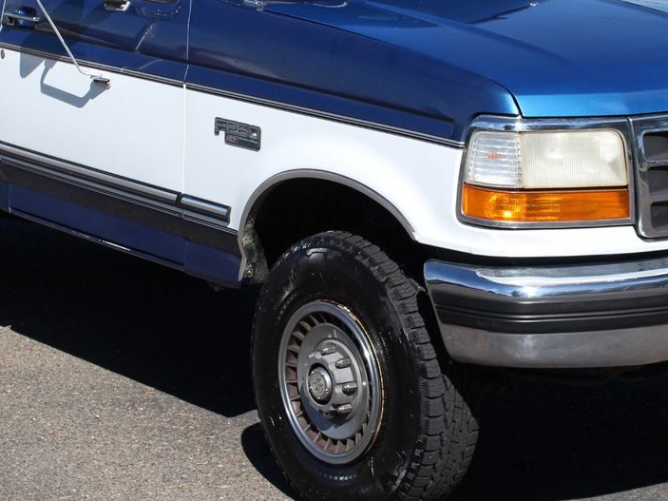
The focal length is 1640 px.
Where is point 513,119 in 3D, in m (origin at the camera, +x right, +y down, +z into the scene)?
(0.47, -0.34, 4.27)

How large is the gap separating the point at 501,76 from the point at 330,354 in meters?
1.02

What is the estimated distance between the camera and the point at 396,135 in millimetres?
4514

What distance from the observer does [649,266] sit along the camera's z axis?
4444 millimetres

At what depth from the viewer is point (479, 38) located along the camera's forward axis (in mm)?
4637

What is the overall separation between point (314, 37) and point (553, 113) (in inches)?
33.2

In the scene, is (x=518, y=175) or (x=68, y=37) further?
(x=68, y=37)

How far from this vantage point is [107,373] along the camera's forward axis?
631 cm

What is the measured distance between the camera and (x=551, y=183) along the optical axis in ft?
14.2

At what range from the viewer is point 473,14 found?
494cm

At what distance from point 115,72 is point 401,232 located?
1.28 metres

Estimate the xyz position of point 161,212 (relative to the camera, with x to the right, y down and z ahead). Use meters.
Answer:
(-0.57, -0.13, 5.40)

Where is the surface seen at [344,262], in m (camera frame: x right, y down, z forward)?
(0.03, 0.03, 4.67)

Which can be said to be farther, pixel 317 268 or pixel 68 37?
pixel 68 37

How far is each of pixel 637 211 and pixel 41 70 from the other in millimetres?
2409

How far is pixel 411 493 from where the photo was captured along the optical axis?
15.2 feet

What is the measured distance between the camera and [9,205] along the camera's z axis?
20.3 ft

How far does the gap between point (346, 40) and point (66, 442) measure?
177 centimetres

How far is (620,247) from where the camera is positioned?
14.5ft

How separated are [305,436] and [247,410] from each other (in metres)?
1.00

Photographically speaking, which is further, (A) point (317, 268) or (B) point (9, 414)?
(B) point (9, 414)
